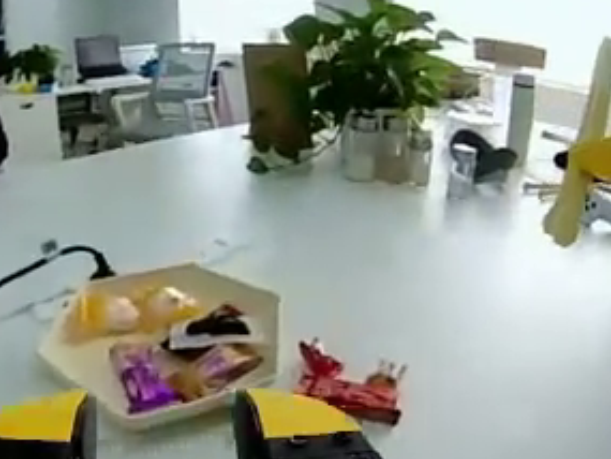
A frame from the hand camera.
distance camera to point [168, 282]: 0.453 metres.
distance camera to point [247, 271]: 0.554 metres.
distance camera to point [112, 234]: 0.620 metres.
